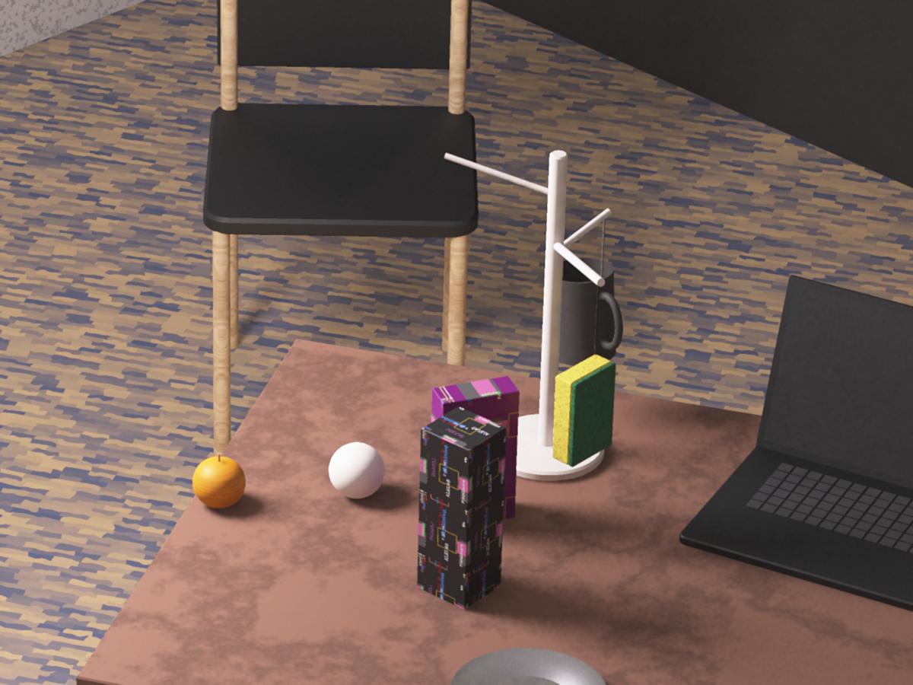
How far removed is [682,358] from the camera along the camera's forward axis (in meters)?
6.967

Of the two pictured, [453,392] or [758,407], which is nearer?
[453,392]

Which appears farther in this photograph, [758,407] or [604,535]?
[758,407]

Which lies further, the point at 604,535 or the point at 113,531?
the point at 113,531

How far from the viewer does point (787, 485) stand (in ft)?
15.916

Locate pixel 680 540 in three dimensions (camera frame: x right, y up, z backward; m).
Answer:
(0.264, -0.234, -4.755)

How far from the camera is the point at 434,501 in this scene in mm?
4587

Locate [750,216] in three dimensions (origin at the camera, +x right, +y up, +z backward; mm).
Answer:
(542, 232, -7428)

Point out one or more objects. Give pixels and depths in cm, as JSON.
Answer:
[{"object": "box", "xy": [461, 507], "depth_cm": 456.1}, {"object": "mug", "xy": [584, 313], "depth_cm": 489.6}]

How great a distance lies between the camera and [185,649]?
4.541 meters

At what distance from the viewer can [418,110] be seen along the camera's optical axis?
6.744 m

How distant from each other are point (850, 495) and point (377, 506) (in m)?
0.567

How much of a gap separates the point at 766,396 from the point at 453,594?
53.1 centimetres

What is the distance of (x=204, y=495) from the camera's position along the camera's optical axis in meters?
4.773

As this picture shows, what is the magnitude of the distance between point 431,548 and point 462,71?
2.191 meters

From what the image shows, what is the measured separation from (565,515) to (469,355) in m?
2.163

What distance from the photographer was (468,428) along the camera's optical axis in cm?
455.8

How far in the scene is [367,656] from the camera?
4538 mm
